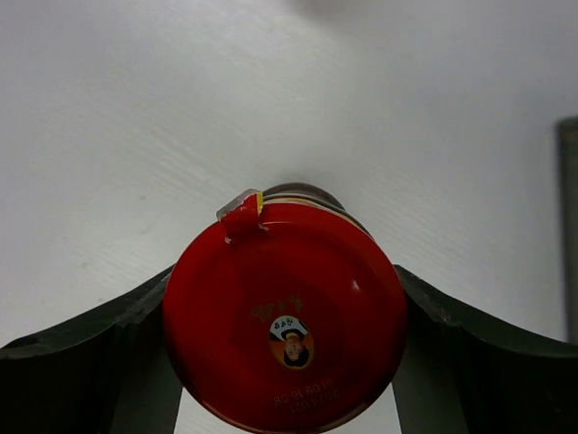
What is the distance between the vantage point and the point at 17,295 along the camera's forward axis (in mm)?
248

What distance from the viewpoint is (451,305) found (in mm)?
96

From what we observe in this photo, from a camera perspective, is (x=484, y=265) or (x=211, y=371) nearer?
(x=211, y=371)

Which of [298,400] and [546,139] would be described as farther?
[546,139]

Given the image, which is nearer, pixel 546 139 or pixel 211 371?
pixel 211 371

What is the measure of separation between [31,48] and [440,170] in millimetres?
253

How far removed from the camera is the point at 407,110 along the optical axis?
22.8cm

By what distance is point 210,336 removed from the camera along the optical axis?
0.098m

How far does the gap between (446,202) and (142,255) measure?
0.625ft

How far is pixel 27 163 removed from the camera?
0.235m

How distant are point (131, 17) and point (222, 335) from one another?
205mm

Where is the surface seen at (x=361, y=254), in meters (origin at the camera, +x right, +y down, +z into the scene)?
(0.018, 0.009, 0.096)

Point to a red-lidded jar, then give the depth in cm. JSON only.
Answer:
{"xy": [285, 342], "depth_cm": 9.8}

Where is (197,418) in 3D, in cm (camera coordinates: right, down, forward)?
(-6.2, 13.6, 26.0)

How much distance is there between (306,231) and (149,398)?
59 mm

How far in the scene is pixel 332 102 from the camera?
22.8cm

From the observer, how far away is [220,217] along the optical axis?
0.096m

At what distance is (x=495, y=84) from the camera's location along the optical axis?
22.5 cm
